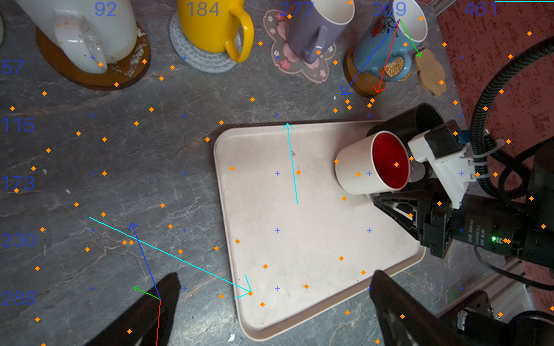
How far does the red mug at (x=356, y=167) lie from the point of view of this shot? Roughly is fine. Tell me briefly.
Looking through the camera, the red mug at (x=356, y=167) is about 12 inches away.
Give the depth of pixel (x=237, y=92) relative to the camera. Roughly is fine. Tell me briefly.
Relative to the camera, pixel (x=237, y=92) sits at a depth of 12 inches.
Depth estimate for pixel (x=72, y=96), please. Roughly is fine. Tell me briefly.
The range from the camera to pixel (x=72, y=96) is 9 inches.
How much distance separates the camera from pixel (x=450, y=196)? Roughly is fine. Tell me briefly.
Pixel (x=450, y=196) is at a depth of 9 inches.
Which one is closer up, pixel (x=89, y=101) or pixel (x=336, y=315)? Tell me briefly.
Weighing pixel (x=89, y=101) against pixel (x=336, y=315) for camera distance, the nearer is pixel (x=89, y=101).
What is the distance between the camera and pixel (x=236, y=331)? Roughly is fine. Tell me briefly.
The depth of pixel (x=236, y=331) is 10 inches.
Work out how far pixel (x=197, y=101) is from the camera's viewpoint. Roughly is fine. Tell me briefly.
Pixel (x=197, y=101) is at a depth of 11 inches.
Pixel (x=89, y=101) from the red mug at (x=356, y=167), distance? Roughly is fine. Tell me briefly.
The Euclidean distance from pixel (x=89, y=101) to the red mug at (x=356, y=167) measures 15 inches.
